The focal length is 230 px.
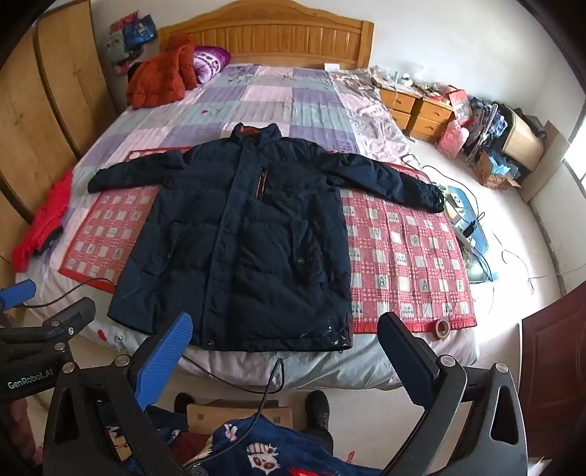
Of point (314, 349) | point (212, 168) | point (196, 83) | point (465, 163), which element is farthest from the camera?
point (465, 163)

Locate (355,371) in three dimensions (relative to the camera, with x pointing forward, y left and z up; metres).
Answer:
(0.460, -0.162, -0.293)

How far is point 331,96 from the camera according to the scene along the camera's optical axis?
122.6 centimetres

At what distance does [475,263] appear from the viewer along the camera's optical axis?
781mm

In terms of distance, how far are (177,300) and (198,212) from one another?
273 millimetres

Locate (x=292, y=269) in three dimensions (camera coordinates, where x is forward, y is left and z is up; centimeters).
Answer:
(54.7, -1.2, -5.3)

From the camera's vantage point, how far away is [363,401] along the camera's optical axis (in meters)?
0.850

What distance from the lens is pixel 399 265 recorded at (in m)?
0.598

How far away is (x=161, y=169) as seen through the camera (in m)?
0.740

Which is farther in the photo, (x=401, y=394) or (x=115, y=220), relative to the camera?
(x=401, y=394)

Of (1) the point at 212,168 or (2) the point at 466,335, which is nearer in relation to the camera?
(2) the point at 466,335

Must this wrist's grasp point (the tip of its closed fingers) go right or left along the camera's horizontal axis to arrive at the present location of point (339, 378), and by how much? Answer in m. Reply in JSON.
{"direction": "right", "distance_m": 0.123}

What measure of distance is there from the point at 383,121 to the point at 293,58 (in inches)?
45.94

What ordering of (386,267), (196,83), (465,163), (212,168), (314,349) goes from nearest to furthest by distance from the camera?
(314,349), (386,267), (212,168), (196,83), (465,163)

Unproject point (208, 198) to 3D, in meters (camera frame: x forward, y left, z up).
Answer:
(0.661, 0.243, 0.154)

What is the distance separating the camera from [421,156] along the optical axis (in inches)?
67.00

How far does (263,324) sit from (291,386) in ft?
0.607

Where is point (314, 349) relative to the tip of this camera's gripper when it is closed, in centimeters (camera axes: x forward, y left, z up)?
(32.2, -5.8, -18.4)

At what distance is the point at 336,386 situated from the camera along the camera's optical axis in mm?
477

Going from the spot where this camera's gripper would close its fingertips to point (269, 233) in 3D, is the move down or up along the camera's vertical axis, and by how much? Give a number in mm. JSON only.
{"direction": "up", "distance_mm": 75}

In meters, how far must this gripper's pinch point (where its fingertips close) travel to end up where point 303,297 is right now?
0.384

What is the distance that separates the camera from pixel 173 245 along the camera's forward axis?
0.575 m

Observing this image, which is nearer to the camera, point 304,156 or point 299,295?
point 299,295

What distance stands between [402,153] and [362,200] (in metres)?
0.488

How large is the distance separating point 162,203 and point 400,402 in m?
1.364

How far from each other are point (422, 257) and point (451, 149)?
80.71 inches

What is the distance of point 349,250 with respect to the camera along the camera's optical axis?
613 mm
